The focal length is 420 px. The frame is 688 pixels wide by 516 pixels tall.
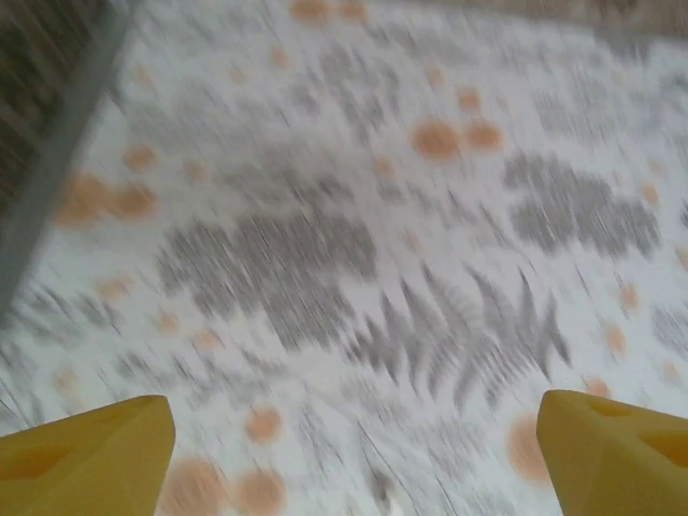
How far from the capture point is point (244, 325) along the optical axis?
284 mm

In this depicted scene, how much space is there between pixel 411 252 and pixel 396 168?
0.07m

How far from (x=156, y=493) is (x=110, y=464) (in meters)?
0.02

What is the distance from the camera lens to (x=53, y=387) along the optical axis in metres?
0.26

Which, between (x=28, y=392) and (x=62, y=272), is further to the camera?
(x=62, y=272)

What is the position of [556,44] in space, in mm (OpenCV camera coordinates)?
(199, -204, 395)

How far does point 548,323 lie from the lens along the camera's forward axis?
0.971ft

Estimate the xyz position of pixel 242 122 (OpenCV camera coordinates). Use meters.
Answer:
(-0.087, -0.112, 0.344)

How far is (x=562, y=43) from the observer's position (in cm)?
39.6

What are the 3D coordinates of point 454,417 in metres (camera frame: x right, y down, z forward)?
(0.069, 0.103, 0.270)

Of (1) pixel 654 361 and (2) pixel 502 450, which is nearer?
(2) pixel 502 450

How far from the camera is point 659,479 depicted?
6.1 centimetres

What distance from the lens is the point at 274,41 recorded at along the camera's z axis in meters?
0.38

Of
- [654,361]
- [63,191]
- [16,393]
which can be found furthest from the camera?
[63,191]

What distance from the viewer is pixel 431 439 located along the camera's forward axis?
0.27 m

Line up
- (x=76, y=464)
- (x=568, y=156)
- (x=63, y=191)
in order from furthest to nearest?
(x=568, y=156) → (x=63, y=191) → (x=76, y=464)

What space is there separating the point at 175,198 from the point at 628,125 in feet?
1.27

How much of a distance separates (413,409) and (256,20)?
0.36m

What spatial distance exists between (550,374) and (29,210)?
392 mm

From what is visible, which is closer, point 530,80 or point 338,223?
point 338,223

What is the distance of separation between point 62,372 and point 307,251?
178 mm

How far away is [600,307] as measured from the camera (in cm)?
30.2

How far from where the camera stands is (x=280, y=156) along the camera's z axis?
333 millimetres
